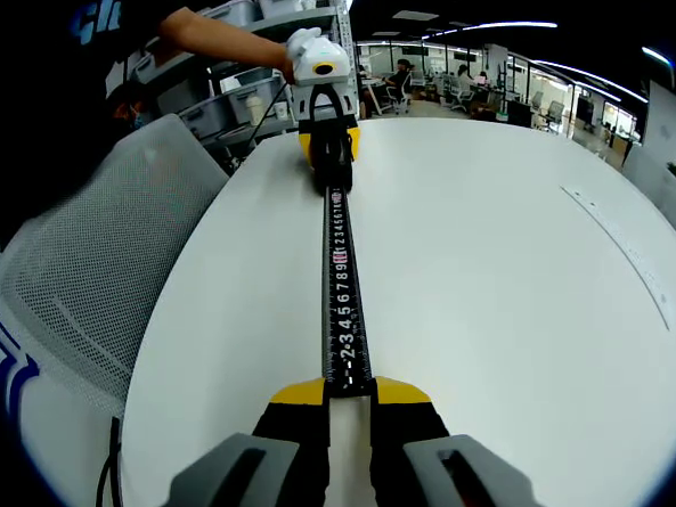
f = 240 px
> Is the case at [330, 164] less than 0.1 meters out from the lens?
no
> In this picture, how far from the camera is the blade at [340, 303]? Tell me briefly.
The blade at [340, 303] sits about 0.159 meters away.
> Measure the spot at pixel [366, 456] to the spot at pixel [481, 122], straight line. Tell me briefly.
That's roughly 0.819 meters.
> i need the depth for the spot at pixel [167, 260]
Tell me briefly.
Its depth is about 0.285 meters.
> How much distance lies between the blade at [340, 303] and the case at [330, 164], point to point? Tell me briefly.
My estimate is 0.176 meters.
